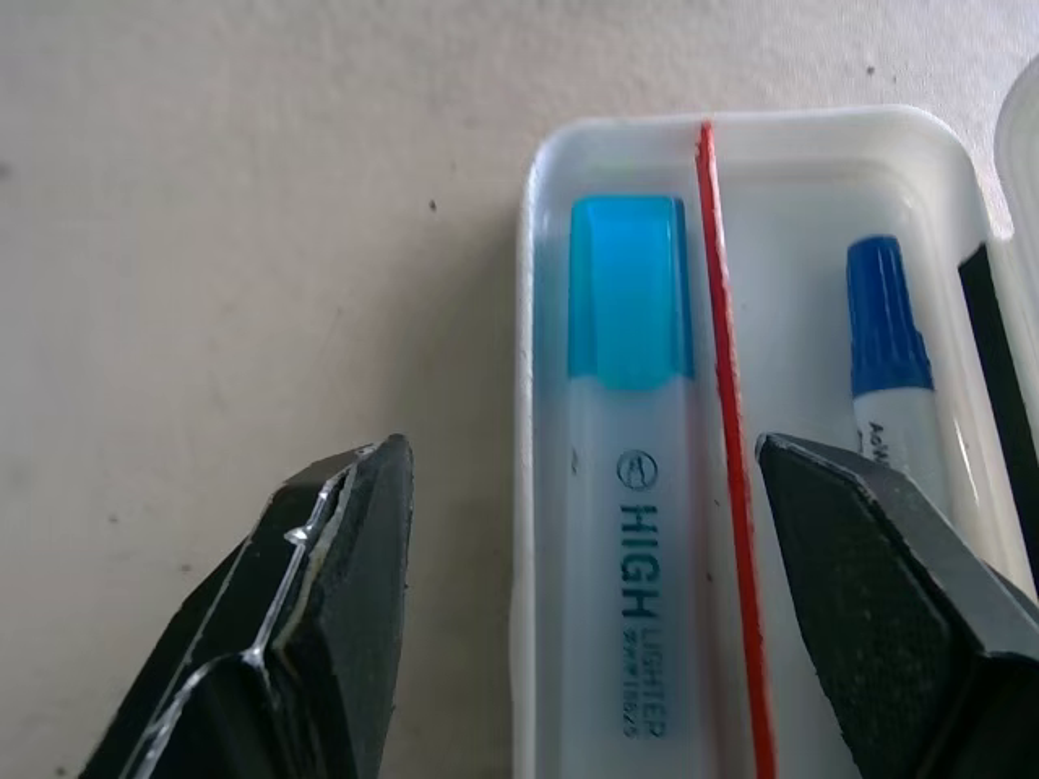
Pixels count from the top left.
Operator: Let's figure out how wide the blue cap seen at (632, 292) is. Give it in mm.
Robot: approximately 22 millimetres
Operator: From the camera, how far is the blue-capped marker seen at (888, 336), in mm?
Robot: approximately 115 millimetres
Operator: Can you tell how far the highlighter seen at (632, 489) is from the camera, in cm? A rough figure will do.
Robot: approximately 11 centimetres
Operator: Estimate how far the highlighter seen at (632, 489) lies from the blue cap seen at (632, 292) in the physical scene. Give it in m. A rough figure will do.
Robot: approximately 0.04 metres
